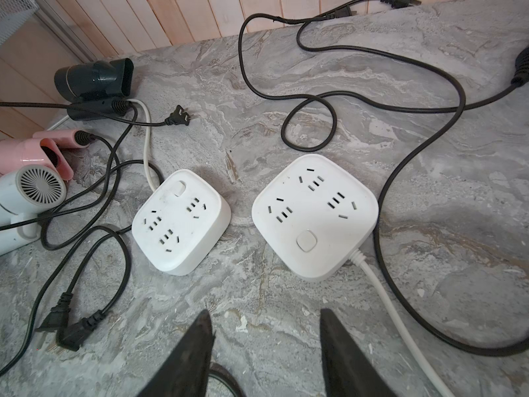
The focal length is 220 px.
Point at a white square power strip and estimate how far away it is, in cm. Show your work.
Position in the image: (314, 211)
Edges: (276, 253), (353, 176)
Size in the image = √((353 − 276)² + (253 − 176)²) = 109 px
Physical size ≈ 9.9 cm
Depth = focal length × physical size ÷ size in the image = 220 × 9.9 ÷ 109 = 20.0 cm
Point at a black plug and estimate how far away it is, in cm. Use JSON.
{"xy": [71, 335], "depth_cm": 23.4}
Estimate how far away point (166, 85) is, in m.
0.436
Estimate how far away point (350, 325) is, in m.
0.187
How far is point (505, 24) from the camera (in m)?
0.272
